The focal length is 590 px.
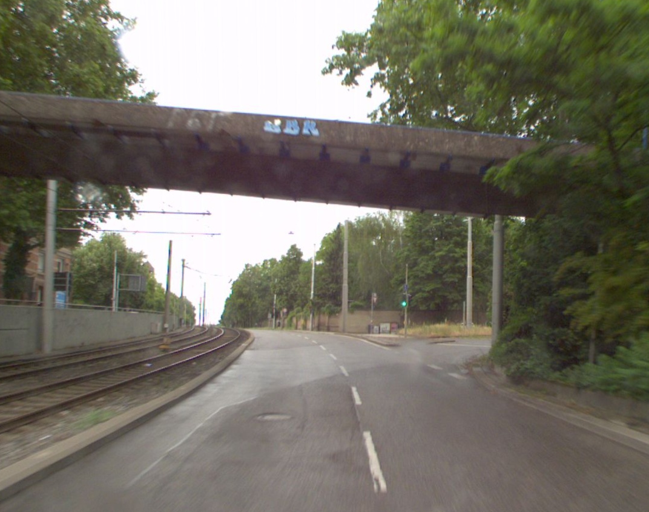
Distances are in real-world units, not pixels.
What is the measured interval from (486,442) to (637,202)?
5.18 metres

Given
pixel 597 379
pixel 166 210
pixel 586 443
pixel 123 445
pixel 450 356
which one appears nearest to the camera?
pixel 586 443

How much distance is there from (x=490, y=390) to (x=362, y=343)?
716 inches

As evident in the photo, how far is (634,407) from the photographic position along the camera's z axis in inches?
307

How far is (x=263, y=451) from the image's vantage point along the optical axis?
709 centimetres

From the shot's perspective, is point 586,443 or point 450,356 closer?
point 586,443

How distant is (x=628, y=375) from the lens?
8.51 meters

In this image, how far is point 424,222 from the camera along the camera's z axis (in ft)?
203

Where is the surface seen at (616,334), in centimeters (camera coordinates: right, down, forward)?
(504, 132, 963)

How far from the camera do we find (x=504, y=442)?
7101mm

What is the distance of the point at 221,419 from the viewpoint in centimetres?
951

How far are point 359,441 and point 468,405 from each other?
12.0 feet

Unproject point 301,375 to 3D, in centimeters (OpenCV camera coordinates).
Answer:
(-57, 338, 1649)

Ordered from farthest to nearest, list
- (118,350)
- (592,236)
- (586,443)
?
(118,350) → (592,236) → (586,443)

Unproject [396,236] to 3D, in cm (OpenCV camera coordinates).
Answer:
(857, -209, 6733)

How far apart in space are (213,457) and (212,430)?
1.93 metres

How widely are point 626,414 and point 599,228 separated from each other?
4.47m

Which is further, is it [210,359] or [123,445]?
[210,359]

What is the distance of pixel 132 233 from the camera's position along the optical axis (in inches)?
979

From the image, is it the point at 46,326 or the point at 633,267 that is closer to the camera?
the point at 633,267

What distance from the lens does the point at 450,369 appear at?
18168mm

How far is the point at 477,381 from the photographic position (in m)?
15.1

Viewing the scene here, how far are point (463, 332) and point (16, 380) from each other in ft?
99.6
